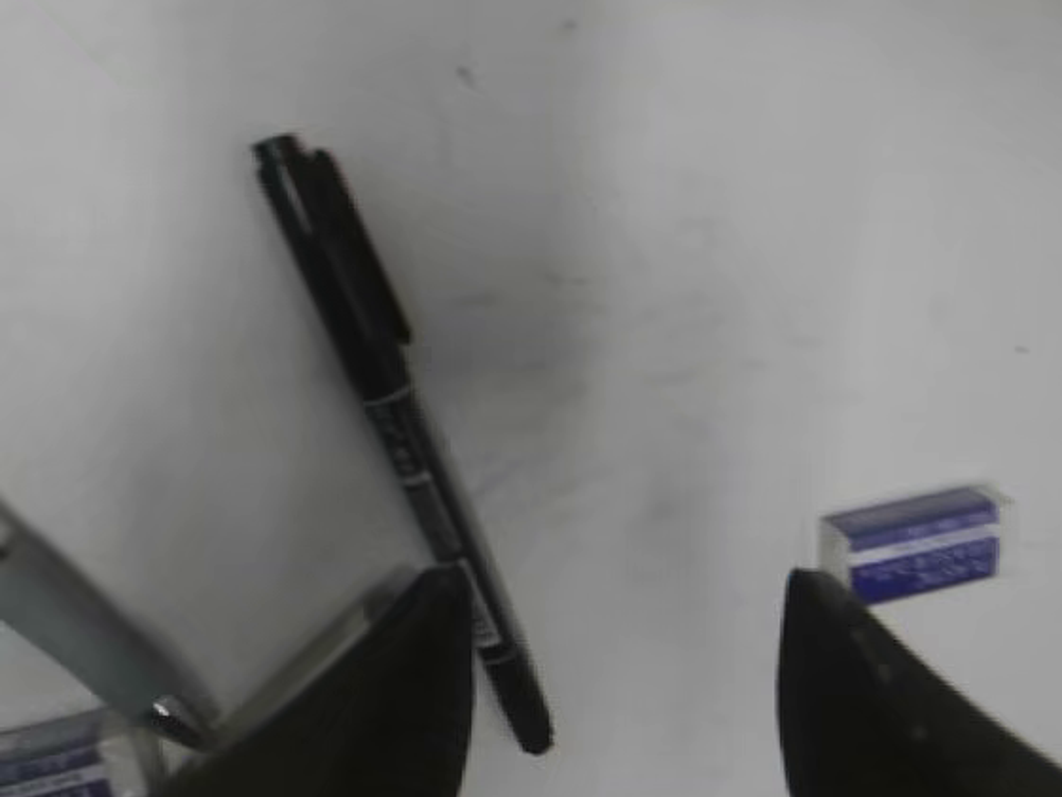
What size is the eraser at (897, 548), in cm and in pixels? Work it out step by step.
Actual size ≈ 4.8 cm
Opposite edges: (821, 565), (1003, 526)
Apparent size = √((1003 - 821)² + (565 - 526)²) = 186 px
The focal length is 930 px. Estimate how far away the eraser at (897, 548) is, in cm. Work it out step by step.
Distance = focal length · actual size / apparent size = 930 · 4.8 / 186 = 24.0 cm
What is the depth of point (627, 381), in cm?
20.1
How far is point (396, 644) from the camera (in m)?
0.095
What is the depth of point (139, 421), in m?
0.171
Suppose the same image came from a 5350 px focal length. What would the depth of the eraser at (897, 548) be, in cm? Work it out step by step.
Distance = focal length · actual size / apparent size = 5350 · 4.8 / 186 = 138.1 cm
